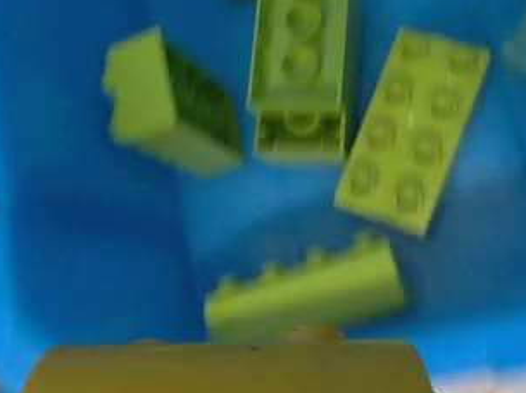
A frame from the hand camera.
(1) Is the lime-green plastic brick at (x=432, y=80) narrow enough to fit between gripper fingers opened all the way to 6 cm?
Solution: yes
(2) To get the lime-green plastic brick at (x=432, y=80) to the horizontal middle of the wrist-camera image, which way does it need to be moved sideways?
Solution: left
